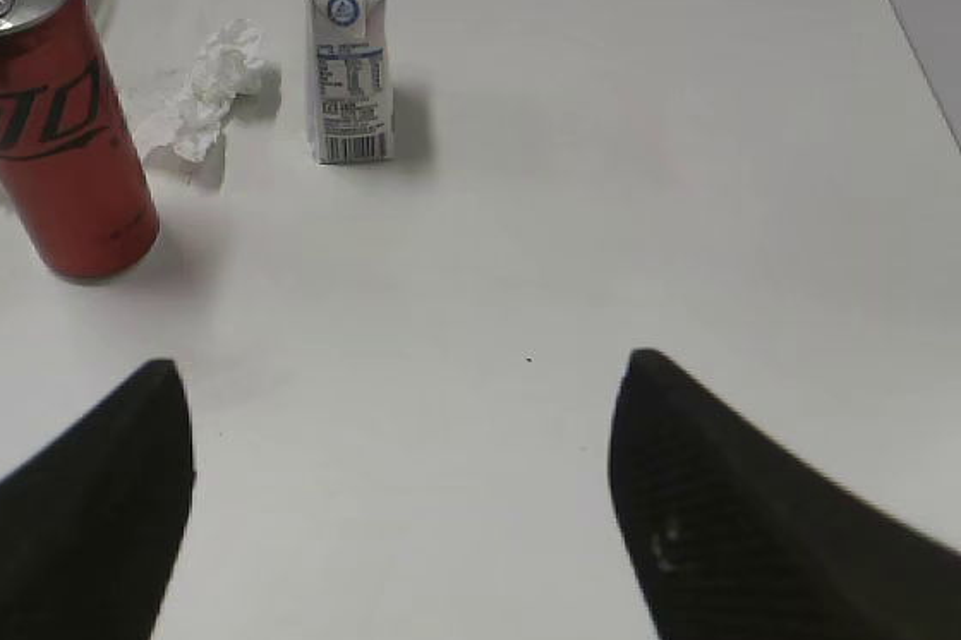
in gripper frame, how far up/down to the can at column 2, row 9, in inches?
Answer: Move the gripper 1in up.
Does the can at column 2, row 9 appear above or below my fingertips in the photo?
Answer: In the photo, the can at column 2, row 9 is above the fingertips.
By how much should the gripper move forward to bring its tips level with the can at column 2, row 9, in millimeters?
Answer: 195mm forward.
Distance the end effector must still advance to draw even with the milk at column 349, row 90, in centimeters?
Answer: About 29cm along the axis.
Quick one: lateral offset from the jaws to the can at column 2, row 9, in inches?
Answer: 5in left, approximately.
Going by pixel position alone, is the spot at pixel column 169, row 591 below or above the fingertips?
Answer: The spot at pixel column 169, row 591 appears below the fingertips in the camera image.
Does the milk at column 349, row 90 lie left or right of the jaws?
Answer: Easy: left.
